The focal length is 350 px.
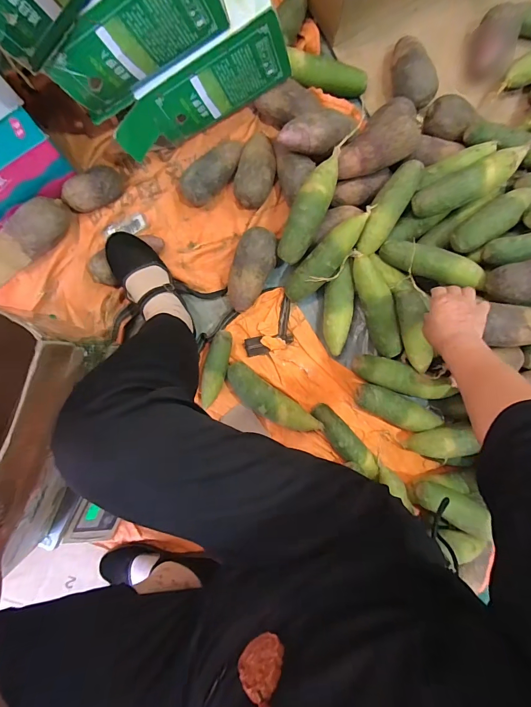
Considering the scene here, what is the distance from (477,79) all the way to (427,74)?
166 millimetres

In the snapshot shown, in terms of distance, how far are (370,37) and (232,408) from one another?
842 mm

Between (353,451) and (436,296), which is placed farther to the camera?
(353,451)

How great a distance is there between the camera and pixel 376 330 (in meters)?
0.684

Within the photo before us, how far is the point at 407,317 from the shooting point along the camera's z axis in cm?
66.6

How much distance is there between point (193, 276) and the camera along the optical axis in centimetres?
69.5

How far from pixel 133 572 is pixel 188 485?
1.549ft

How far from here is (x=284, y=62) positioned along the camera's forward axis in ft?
2.027

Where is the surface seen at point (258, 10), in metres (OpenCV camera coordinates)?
(-0.010, -0.521, 0.527)

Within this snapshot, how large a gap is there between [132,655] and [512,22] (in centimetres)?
122.4

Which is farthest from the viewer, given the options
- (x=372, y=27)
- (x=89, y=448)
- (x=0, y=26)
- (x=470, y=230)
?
(x=372, y=27)

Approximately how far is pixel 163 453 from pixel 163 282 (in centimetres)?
41.2

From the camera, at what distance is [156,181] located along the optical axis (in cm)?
70.2

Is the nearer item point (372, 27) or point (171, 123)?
point (171, 123)

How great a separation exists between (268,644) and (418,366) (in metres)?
0.547

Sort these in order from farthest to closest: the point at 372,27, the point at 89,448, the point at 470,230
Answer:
the point at 372,27 > the point at 470,230 > the point at 89,448

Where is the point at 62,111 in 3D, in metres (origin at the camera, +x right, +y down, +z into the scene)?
(-0.401, -0.479, 0.688)

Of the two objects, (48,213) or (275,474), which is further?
(48,213)

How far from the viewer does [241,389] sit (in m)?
0.674

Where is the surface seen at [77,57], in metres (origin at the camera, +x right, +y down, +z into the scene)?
(-0.263, -0.414, 0.485)

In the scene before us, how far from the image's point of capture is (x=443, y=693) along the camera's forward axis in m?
0.162

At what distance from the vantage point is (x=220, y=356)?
2.167 feet

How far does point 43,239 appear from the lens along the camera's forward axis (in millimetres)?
641
